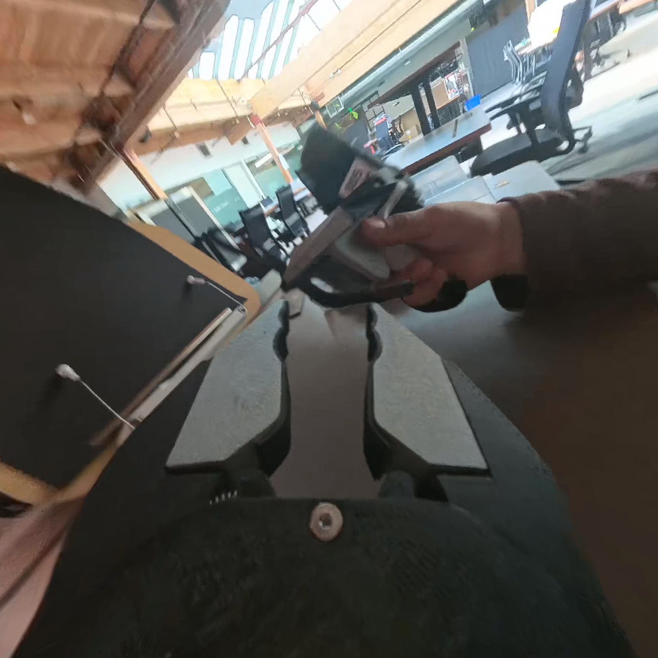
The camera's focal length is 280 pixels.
**Question:** I'd like the distance from the camera to the point at (35,227). Tell me briefly.
**Answer:** The camera is 14 in from the point at (35,227).

**Question:** I'd like the distance from the camera to the point at (89,72). Tell me briefly.
**Answer:** The camera is 146 in from the point at (89,72).

**Question:** I'd like the distance from the camera to the point at (593,61). Tell me briefly.
**Answer:** The camera is 157 in from the point at (593,61).

**Question:** I'd like the distance from the camera to the point at (641,203). Tell me briefly.
**Answer:** The camera is 8 in from the point at (641,203).

**Question:** I'd like the distance from the camera to the point at (225,279). Tell me briefly.
**Answer:** The camera is 17 in from the point at (225,279).

**Question:** I'd like the distance from the camera to the point at (480,146). Tell me briefly.
**Answer:** The camera is 60 in from the point at (480,146).

**Question:** How far is the point at (480,146) to the point at (225,279)? Tell me briefly.
**Answer:** I'd say 68 in.

